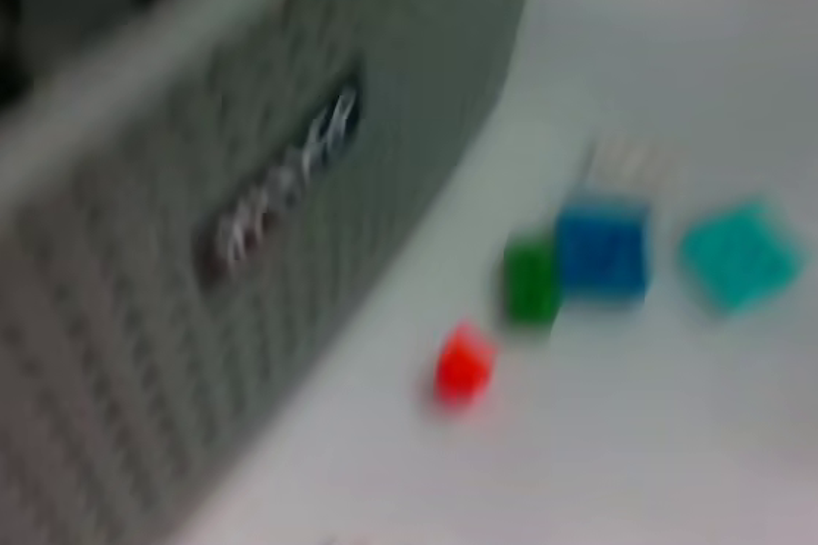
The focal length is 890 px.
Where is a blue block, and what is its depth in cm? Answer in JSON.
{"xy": [742, 257], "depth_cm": 30.3}
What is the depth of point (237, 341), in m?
0.21
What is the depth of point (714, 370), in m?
0.29
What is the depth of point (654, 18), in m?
0.37
